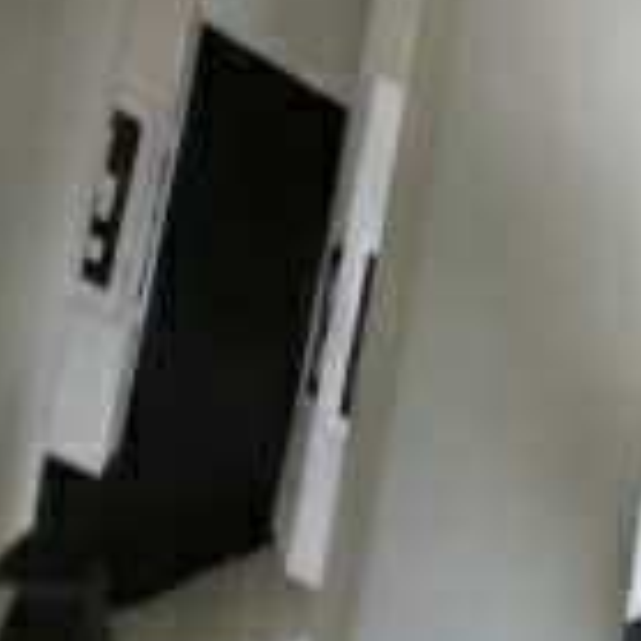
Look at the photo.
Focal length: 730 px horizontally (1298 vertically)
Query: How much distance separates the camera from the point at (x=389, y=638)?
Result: 8 cm
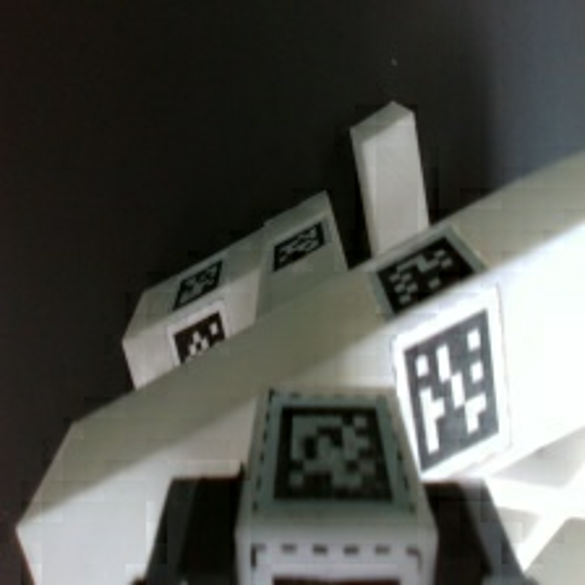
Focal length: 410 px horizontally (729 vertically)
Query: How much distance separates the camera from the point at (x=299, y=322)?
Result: 12 cm
